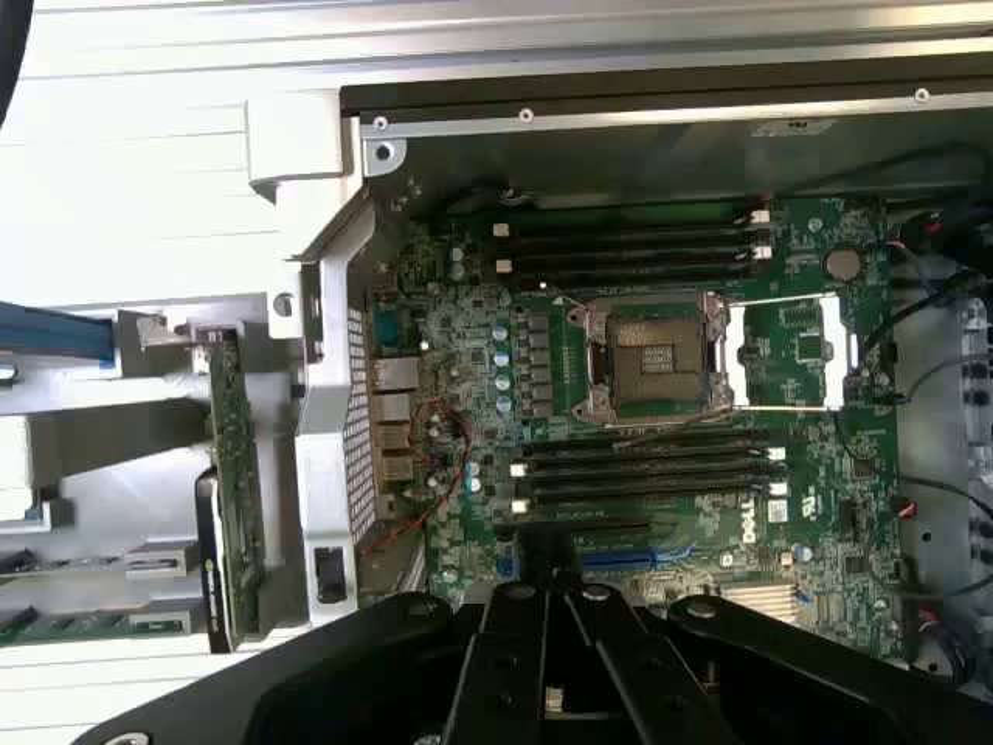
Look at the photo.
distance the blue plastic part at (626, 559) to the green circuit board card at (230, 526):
0.217 meters.
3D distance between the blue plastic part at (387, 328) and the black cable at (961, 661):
0.392 meters.
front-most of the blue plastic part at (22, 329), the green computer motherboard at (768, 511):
The blue plastic part.
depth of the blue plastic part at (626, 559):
0.355 meters.
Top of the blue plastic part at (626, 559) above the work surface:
0.018 meters.
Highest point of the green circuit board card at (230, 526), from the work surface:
0.075 meters.
